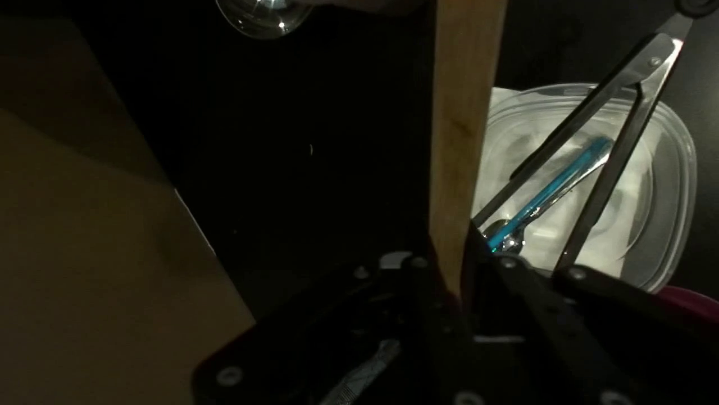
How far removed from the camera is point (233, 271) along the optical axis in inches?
21.93

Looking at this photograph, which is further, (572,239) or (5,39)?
(5,39)

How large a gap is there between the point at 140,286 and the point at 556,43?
0.494 m

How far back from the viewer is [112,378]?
0.405 meters

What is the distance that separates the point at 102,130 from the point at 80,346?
10.26 inches

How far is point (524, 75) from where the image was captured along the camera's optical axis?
1.225 ft

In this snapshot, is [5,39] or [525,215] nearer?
[525,215]

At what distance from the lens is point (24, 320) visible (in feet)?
1.219

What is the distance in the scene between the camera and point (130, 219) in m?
0.491

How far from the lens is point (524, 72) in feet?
1.223

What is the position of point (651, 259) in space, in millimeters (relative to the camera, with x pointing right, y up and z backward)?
(242, -46, -346)

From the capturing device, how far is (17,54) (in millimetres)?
470

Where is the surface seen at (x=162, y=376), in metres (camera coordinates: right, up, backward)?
(-0.215, -0.185, -0.443)

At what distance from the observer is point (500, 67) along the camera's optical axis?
1.243ft

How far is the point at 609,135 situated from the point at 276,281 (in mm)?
402

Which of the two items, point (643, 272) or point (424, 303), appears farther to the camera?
point (643, 272)

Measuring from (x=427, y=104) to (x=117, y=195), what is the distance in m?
0.376
